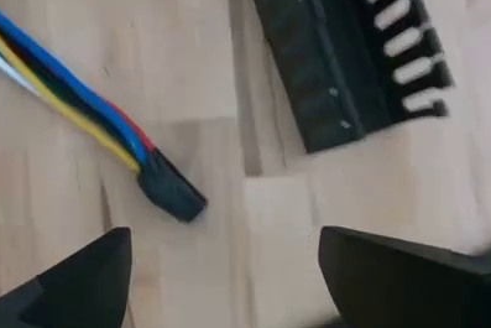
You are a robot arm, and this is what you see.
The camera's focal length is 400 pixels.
A grasp on the black connector at (170, 191) requires a jaw opening of about 2cm.
The physical length of the black connector at (170, 191) comes to roughly 4cm.
From where the picture was taken, the black connector at (170, 191) is about 19cm away.
